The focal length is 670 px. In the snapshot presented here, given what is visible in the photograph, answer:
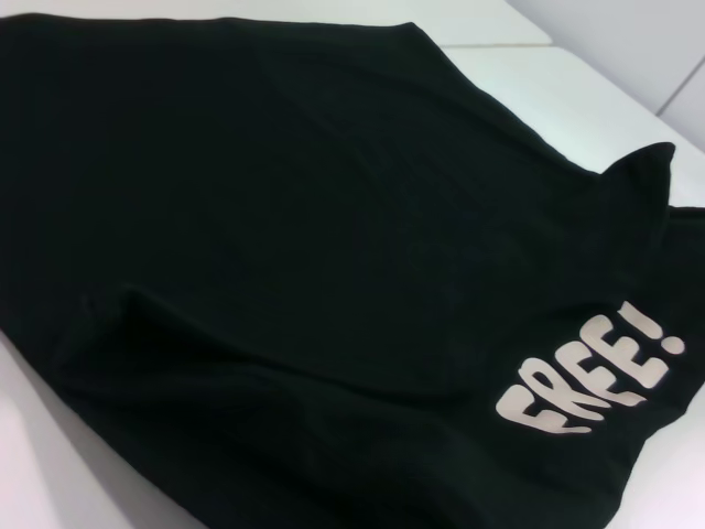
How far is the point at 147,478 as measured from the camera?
0.787ft

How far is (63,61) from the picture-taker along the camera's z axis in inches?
15.48

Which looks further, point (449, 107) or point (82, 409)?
point (449, 107)

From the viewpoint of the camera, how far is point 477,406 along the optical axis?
0.328m

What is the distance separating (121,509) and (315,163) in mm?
254

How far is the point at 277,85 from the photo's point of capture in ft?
1.560

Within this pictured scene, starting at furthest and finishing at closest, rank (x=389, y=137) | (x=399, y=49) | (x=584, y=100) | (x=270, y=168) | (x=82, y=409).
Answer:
(x=584, y=100)
(x=399, y=49)
(x=389, y=137)
(x=270, y=168)
(x=82, y=409)

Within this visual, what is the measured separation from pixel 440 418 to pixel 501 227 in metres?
0.193

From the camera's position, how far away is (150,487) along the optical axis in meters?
0.239

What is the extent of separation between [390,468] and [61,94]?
267mm

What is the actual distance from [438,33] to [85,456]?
628mm

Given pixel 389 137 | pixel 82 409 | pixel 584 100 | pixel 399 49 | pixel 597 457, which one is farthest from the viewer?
pixel 584 100

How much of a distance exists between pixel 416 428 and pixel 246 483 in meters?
0.078

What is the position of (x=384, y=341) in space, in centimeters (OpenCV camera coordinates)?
(2.0, 3.6, 33.5)

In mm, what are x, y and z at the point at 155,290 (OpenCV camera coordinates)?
(-84, 10, 297)

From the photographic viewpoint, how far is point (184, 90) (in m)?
0.428

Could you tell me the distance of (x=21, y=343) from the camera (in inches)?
10.05

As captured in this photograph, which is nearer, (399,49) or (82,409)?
(82,409)

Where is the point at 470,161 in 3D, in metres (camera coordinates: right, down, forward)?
(0.096, -0.082, 0.516)

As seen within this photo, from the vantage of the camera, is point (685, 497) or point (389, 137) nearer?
point (685, 497)

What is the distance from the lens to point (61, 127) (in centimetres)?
34.9

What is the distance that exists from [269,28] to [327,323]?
1.037ft

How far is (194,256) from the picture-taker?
0.324 meters
